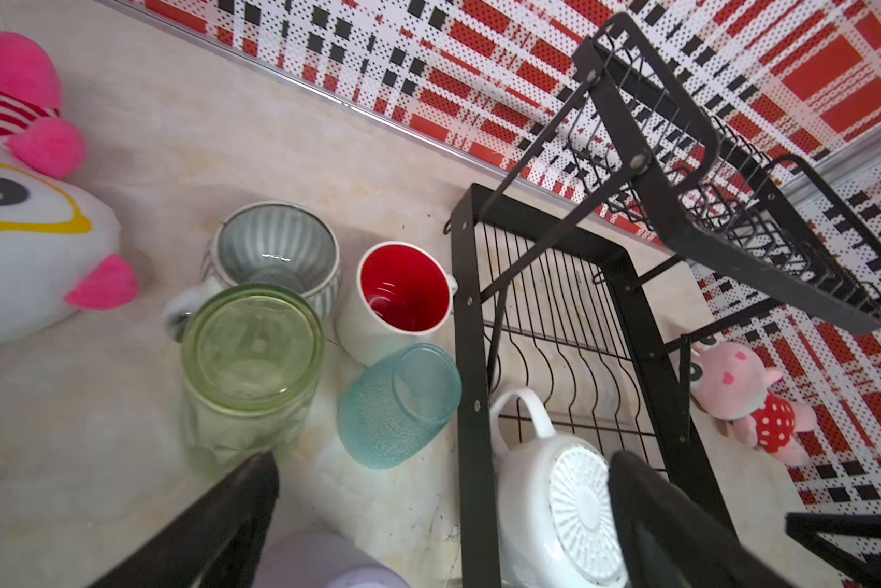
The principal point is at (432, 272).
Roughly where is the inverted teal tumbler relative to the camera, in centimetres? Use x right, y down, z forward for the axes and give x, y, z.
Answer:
-2.9, 8.0, 22.4
